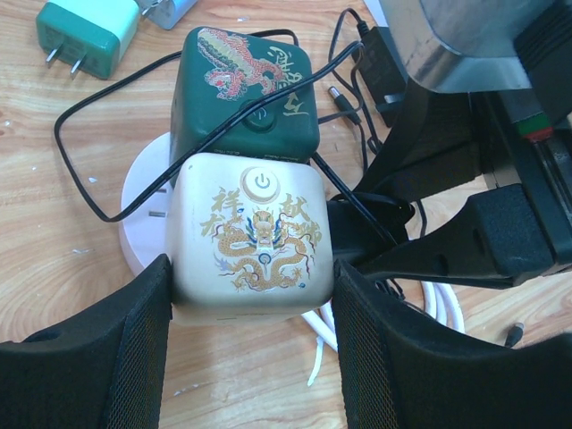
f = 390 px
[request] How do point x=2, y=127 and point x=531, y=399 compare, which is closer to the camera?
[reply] point x=531, y=399
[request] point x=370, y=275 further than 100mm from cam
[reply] Yes.
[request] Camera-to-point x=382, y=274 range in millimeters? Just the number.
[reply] 172
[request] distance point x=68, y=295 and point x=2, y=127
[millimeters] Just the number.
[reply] 95
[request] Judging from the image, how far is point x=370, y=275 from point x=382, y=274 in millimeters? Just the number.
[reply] 8
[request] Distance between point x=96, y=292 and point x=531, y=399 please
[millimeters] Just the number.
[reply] 185
